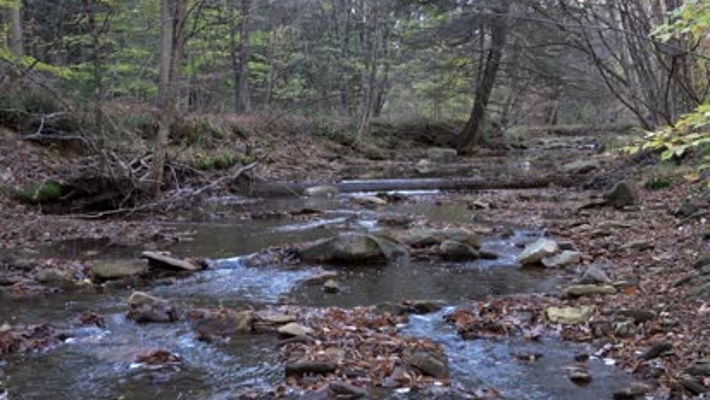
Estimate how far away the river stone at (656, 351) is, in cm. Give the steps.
Opposite edges: (641, 358), (670, 343)
Actual size ≈ 26.8 cm
Apparent size = √((670 − 641)² + (358 − 343)²) = 33 px
Focal length ≈ 670 px
Depth = focal length × actual size / apparent size = 670 × 26.8 / 33 = 544.1 cm
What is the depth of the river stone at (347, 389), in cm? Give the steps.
Opposite edges: (328, 387), (366, 392)
Actual size ≈ 28.3 cm
Apparent size = √((366 − 328)² + (392 − 387)²) = 38 px
Depth = focal length × actual size / apparent size = 670 × 28.3 / 38 = 499.0 cm
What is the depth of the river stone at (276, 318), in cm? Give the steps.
Opposite edges: (257, 316), (295, 319)
Actual size ≈ 38.6 cm
Apparent size = √((295 − 257)² + (319 − 316)²) = 38 px
Depth = focal length × actual size / apparent size = 670 × 38.6 / 38 = 680.6 cm
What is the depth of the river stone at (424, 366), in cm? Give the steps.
Opposite edges: (405, 357), (448, 369)
Actual size ≈ 36.6 cm
Apparent size = √((448 − 405)² + (369 − 357)²) = 45 px
Depth = focal length × actual size / apparent size = 670 × 36.6 / 45 = 544.9 cm
